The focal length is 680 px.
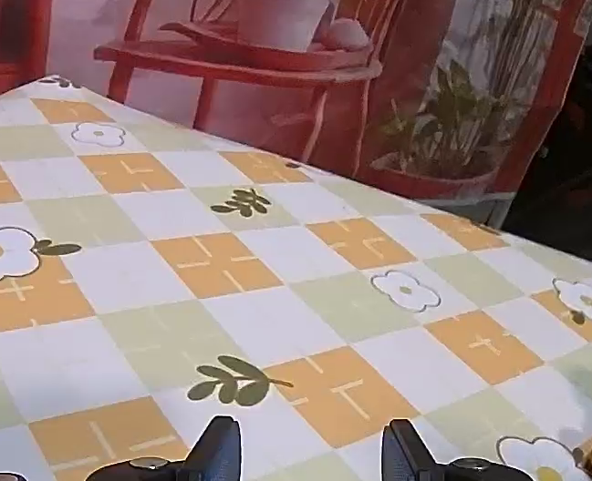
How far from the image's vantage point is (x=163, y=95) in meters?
0.844

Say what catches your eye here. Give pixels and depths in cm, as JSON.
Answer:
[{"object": "table", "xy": [103, 296], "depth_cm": 31.8}]

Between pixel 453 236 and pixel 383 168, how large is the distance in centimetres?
67.3

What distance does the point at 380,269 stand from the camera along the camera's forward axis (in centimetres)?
41.4

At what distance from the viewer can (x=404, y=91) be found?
1073 mm

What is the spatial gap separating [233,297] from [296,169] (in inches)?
7.32

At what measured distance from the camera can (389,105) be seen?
3.520 feet

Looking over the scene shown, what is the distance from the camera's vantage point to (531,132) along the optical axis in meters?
1.311

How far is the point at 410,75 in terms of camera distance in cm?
106.4

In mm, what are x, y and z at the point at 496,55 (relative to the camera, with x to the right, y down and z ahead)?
(352, -330, 1139)

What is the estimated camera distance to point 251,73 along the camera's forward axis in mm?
894

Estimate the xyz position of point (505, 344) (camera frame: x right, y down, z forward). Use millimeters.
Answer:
(120, 59, 376)

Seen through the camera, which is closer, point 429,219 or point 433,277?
point 433,277

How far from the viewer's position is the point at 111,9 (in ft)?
2.420

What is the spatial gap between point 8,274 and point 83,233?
58 millimetres

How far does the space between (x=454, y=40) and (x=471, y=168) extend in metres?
0.294

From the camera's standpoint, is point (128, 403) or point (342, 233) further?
point (342, 233)

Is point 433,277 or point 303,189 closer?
point 433,277
